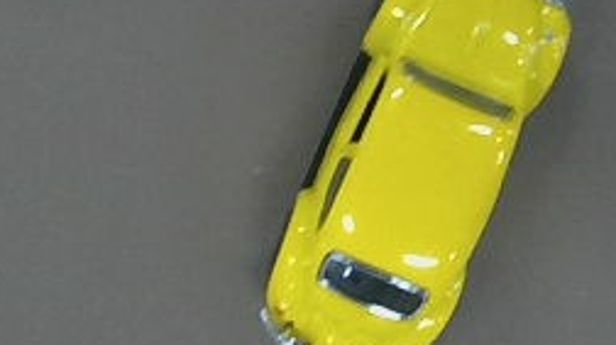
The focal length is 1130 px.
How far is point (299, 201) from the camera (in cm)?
28.4
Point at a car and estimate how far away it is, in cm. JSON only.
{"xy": [468, 33], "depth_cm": 27.8}
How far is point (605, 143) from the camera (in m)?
0.309
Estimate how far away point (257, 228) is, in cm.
29.9
